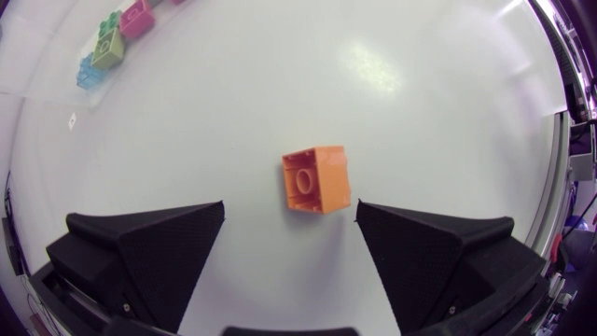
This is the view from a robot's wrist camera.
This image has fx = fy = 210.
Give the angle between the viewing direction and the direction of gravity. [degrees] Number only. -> 1
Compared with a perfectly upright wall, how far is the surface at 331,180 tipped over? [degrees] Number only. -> 62
